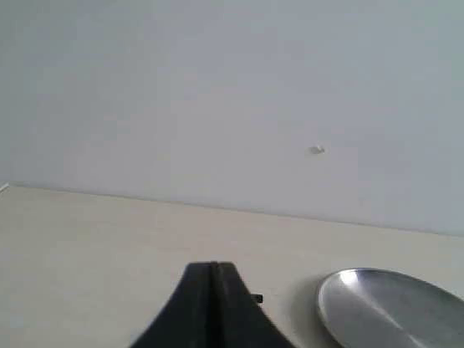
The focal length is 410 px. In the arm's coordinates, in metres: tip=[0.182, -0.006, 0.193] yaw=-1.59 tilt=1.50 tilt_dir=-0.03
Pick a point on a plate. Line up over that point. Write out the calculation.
Plate: at (398, 330)
Spot straight below the gripper: below the picture
Gap right in the picture ≈ 0.232 m
Gap up in the picture ≈ 0.255 m
Picture right, in the arm's axes = (cos(yaw), sin(yaw)) = (cos(-1.59), sin(-1.59)) = (-0.019, -1.000)
Picture up, in the arm's axes = (-sin(yaw), cos(yaw)) = (1.000, -0.019)
Move = gap right × picture right + gap up × picture up = 0.232 × (-0.019, -1.000) + 0.255 × (1.000, -0.019) = (0.251, -0.237) m
Target = tip + move = (0.182, -0.006) + (0.251, -0.237) = (0.433, -0.243) m
Distance to move = √(0.251² + (-0.237)²) = 0.345 m
Lined up already (within 0.02 m)? 0.345 ≥ 0.02, so no
